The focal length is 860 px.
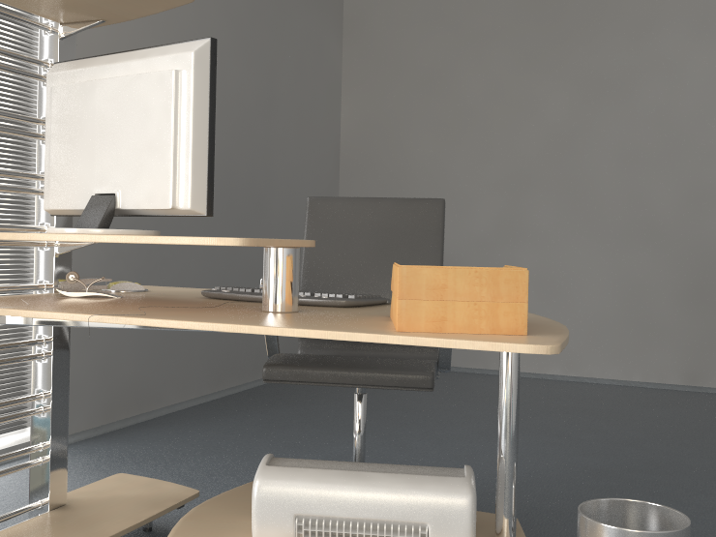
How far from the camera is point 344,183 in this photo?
6.40m

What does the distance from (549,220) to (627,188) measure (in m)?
0.54

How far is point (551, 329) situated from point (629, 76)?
4493 millimetres

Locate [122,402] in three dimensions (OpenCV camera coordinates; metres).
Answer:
(-1.11, 0.63, 4.01)

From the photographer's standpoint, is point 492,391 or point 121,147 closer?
point 121,147

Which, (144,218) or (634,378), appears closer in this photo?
(144,218)

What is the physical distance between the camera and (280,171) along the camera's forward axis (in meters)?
5.48

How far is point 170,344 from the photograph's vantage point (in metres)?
4.37

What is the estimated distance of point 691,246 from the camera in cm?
556

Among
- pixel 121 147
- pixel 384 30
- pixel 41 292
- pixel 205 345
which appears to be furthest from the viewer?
pixel 384 30

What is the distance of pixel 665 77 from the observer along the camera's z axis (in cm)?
559

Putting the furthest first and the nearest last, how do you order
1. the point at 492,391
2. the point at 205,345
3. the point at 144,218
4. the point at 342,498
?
the point at 492,391
the point at 205,345
the point at 144,218
the point at 342,498

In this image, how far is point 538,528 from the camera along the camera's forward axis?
2745mm

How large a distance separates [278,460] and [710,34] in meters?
4.80

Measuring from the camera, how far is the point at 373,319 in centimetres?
172

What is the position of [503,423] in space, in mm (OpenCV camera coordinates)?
(293, 312, 1754)

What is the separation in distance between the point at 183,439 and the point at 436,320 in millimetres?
2536

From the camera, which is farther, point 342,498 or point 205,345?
point 205,345

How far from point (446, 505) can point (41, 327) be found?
1.26 m

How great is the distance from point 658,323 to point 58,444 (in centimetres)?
430

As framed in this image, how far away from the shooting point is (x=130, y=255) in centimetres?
402

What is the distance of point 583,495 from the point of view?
3.13 metres

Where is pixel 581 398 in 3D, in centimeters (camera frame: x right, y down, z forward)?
(132, 77, 516)
